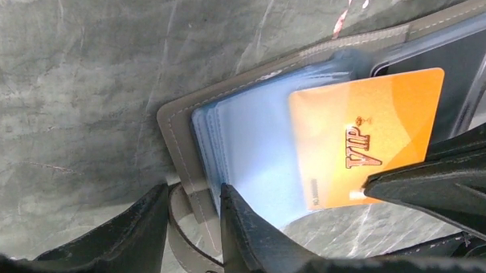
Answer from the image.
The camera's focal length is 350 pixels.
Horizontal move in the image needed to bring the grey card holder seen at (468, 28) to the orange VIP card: left.
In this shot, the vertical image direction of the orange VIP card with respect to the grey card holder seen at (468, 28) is down.
